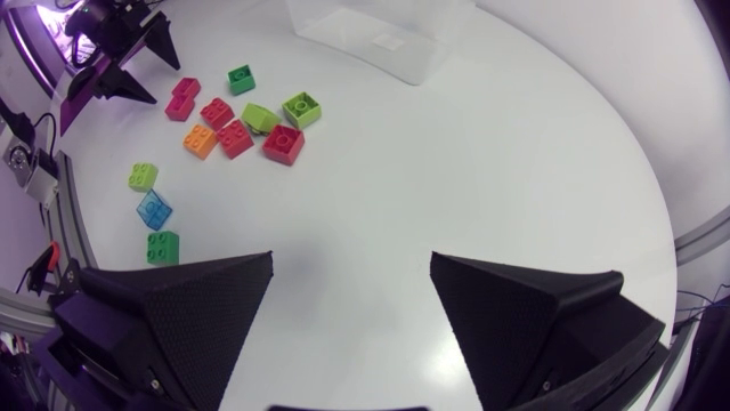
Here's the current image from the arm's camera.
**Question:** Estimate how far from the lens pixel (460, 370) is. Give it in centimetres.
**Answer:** Depth: 18.1 cm.

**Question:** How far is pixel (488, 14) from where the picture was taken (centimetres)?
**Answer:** Pixel (488, 14) sits about 45.4 cm away.

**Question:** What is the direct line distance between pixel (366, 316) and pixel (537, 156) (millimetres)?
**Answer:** It's about 288 mm.

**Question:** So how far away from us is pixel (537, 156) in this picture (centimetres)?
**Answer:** I'd say 27.9 cm.

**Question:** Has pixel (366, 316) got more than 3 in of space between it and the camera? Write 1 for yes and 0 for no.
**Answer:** 1

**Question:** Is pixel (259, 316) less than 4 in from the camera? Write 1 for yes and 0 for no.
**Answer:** 0

